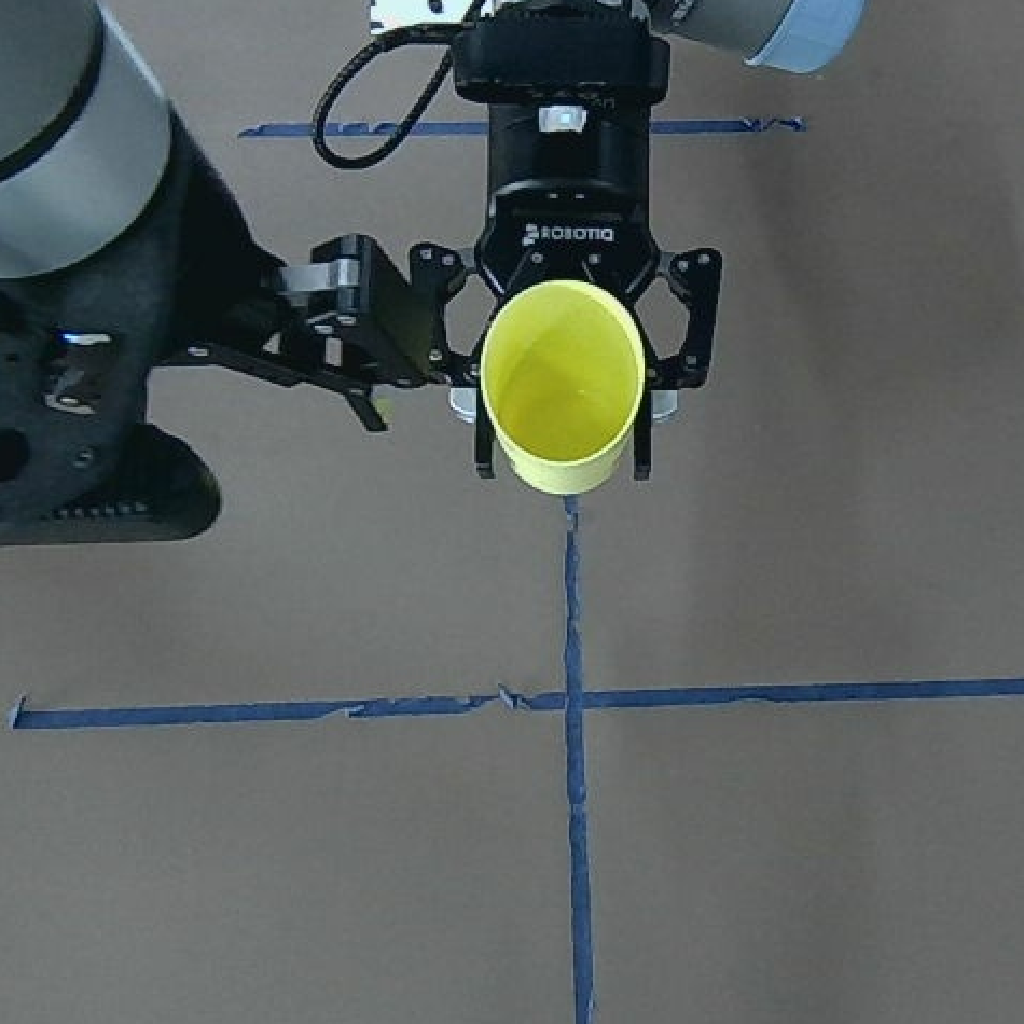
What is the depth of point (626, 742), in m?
0.823
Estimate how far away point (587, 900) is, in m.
0.788
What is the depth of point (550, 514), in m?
0.882
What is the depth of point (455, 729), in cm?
82.5
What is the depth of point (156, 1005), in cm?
75.9
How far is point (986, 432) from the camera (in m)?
0.918
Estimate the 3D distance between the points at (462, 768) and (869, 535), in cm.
27.4
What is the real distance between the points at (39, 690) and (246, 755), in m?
0.121
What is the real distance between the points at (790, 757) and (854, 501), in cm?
16.4
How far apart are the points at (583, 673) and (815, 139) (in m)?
0.408
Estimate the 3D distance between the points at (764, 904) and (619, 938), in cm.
7.9
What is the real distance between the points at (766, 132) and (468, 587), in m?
0.381
